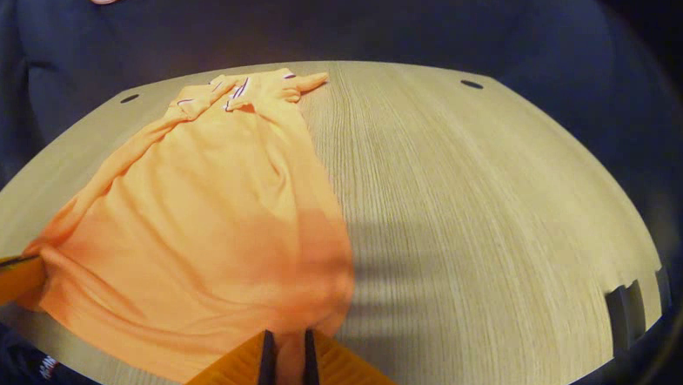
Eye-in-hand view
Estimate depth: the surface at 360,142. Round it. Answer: 30 cm
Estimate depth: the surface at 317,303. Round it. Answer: 15 cm
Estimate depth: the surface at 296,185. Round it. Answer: 22 cm
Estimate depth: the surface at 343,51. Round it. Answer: 61 cm
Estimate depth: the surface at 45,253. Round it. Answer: 13 cm
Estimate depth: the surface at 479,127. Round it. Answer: 36 cm
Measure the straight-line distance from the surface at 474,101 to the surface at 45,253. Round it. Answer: 65 cm
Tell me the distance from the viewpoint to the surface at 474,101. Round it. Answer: 45 cm
